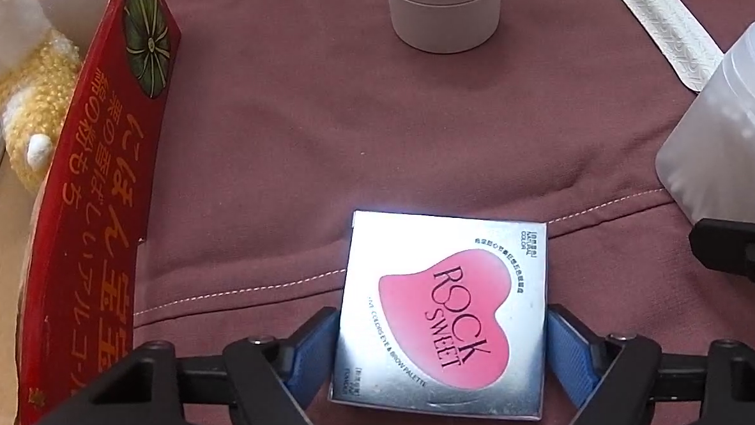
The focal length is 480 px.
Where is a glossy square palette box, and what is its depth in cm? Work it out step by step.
Position in the image: (445, 300)
Edge pixels: (342, 308), (543, 322)
Apparent size = sqrt((543 - 342)^2 + (322 - 308)^2) = 201 px
Actual size ≈ 6.4 cm
Distance = focal length * actual size / apparent size = 480 * 6.4 / 201 = 15.3 cm
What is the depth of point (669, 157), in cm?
17.4
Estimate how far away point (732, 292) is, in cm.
16.4
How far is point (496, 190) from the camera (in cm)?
18.5
